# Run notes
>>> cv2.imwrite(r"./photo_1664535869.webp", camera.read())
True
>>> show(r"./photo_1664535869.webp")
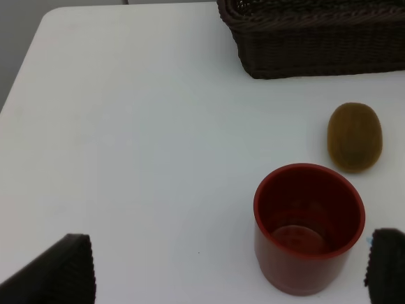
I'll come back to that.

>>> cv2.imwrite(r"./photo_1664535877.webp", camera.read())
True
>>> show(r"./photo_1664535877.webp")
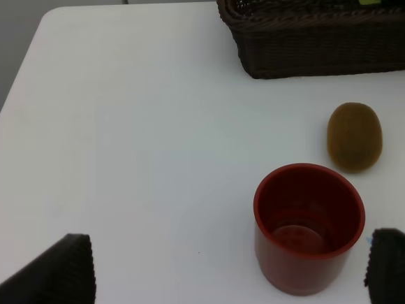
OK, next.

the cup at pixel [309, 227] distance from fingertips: 291 millimeters
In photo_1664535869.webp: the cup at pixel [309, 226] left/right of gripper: right
